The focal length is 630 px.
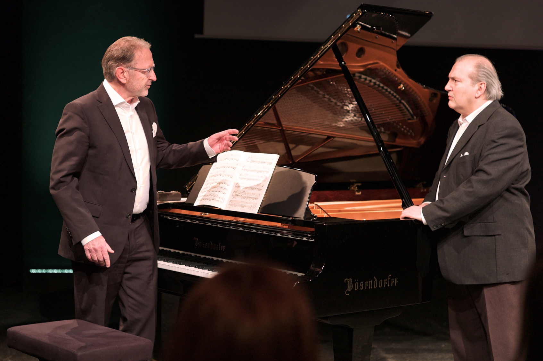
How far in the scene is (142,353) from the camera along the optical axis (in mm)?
2281

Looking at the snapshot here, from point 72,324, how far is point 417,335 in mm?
2630

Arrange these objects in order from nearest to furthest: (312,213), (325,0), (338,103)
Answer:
1. (312,213)
2. (338,103)
3. (325,0)

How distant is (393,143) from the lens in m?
3.87

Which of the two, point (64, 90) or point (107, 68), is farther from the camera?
point (64, 90)

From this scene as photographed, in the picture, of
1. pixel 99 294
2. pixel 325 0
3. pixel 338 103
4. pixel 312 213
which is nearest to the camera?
pixel 99 294

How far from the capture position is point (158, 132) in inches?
123

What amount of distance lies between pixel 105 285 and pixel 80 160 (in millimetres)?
537

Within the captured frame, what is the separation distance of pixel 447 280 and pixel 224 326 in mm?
2300

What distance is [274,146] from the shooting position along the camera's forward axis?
12.3 ft

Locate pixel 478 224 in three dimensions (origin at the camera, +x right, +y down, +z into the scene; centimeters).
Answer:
(90, 19, 276)

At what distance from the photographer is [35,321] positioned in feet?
14.4

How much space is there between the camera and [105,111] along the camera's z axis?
105 inches

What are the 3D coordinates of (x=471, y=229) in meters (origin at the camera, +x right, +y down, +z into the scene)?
(0.88, 0.21, 2.78)

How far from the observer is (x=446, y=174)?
2.93 metres

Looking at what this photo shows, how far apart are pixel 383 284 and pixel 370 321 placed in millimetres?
177

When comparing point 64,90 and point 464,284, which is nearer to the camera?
point 464,284

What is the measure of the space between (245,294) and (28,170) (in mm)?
4920

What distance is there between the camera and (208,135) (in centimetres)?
554

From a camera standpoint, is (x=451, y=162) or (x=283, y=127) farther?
(x=283, y=127)

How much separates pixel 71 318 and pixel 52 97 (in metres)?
1.89

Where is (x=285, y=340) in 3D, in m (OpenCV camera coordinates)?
(0.02, 0.18, 0.73)

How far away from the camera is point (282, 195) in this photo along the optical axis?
2889 millimetres
